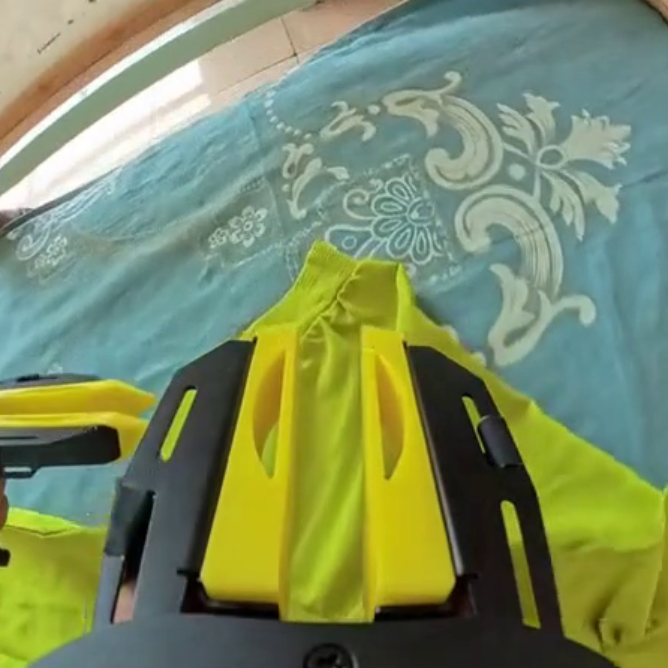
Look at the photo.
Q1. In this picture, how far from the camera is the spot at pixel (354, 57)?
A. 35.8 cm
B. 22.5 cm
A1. A

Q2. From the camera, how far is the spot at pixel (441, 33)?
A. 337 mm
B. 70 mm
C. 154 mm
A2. A

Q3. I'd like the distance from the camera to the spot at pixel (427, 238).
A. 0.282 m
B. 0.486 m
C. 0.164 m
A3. A

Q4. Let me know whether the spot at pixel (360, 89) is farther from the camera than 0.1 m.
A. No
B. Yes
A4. B

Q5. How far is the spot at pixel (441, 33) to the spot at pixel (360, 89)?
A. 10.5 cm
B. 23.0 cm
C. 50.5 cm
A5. A

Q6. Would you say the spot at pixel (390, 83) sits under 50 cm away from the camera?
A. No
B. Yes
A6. B

